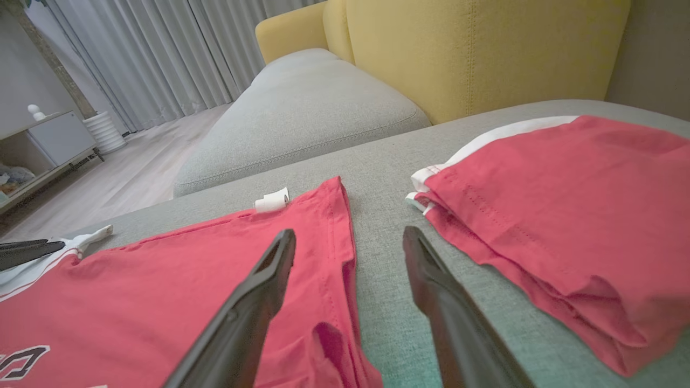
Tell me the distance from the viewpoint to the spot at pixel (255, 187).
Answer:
12 inches
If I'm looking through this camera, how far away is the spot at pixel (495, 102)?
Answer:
18 inches
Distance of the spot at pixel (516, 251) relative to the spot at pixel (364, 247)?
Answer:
3 inches
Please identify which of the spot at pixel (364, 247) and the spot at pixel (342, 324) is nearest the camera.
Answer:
the spot at pixel (342, 324)
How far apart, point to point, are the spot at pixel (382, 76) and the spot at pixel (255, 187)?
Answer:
29 inches
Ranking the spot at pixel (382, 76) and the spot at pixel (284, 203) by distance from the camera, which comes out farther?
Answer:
the spot at pixel (382, 76)
